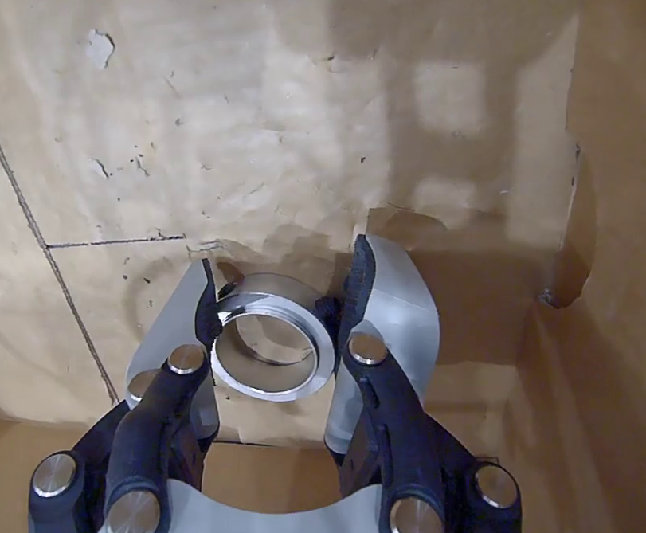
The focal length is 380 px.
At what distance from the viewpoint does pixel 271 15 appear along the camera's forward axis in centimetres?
32.7

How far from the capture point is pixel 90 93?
369 mm

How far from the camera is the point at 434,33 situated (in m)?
0.329

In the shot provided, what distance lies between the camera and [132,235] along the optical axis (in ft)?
1.473

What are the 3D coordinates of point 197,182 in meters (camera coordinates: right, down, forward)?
(-0.144, -0.093, 0.410)

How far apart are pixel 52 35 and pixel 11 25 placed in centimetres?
4.8

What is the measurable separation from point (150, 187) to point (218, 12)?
197mm

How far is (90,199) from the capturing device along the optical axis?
1.409 feet

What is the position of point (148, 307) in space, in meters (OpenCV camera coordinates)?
(-0.243, 0.056, 0.501)

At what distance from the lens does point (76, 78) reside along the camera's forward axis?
0.362 meters

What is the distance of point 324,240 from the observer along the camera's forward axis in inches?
17.17

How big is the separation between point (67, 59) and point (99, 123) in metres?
0.068

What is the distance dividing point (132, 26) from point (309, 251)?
0.948ft

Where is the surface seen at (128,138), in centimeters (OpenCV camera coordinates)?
(-21.5, -14.0, 39.0)

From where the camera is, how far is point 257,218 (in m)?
0.428

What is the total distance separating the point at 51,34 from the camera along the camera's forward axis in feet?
1.122
